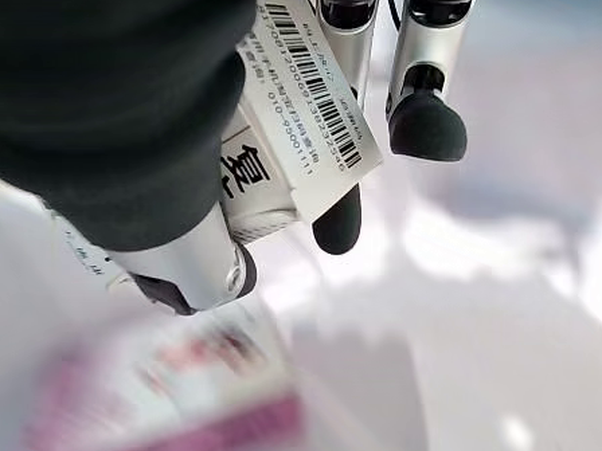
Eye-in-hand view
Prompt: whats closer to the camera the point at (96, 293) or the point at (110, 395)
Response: the point at (110, 395)

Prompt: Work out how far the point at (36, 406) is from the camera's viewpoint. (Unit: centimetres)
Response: 18.7 cm

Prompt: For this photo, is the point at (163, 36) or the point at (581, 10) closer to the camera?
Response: the point at (163, 36)

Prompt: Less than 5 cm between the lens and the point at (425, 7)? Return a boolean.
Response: false

